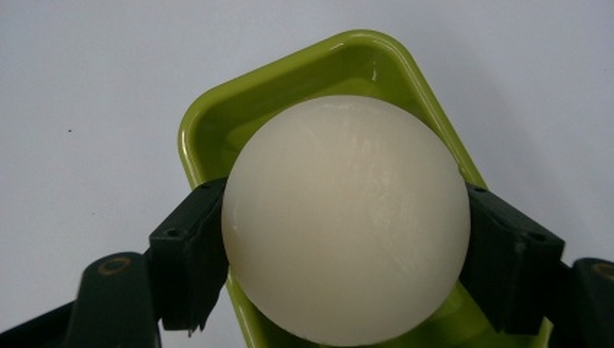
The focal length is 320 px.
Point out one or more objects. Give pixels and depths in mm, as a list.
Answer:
- dish (232, 121): 127 mm
- ball (346, 218): 67 mm

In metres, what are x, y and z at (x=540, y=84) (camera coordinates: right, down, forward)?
(0.109, -0.041, 0.145)

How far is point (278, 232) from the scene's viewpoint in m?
0.07

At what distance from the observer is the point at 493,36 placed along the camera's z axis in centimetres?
15.3

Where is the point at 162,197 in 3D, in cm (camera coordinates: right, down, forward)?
(-6.8, 1.1, 14.8)

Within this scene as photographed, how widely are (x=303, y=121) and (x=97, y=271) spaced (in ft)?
0.17

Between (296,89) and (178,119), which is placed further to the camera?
(178,119)

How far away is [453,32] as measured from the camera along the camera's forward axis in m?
0.15

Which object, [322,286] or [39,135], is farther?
[39,135]

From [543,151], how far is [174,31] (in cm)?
19.2

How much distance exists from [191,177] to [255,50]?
0.273 feet

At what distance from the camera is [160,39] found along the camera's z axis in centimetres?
16.9

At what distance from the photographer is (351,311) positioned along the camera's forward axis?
6.7cm

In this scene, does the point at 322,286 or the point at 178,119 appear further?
the point at 178,119

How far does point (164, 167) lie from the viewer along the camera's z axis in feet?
0.50

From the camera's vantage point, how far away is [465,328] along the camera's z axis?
0.11m

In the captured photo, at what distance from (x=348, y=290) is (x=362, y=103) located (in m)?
0.04

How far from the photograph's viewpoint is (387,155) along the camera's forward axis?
0.07m
